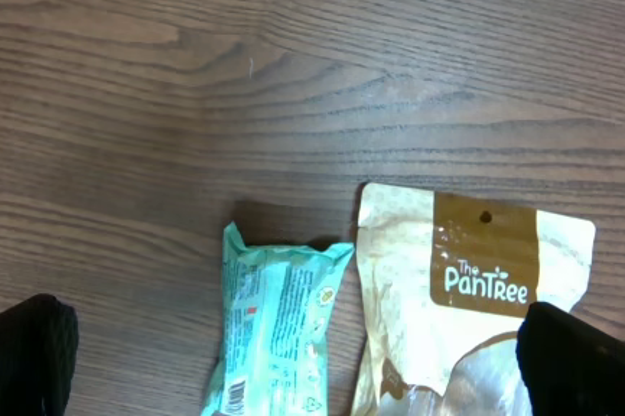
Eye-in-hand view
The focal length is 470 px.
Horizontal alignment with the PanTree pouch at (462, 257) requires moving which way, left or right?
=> Right, I think.
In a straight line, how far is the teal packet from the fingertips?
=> Estimated at 17.5 cm.
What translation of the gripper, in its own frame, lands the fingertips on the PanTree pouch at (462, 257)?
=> Move the gripper 10.0 cm right, 10.1 cm down and 15.0 cm forward.
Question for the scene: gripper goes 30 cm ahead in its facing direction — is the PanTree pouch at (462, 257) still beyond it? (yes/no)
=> no
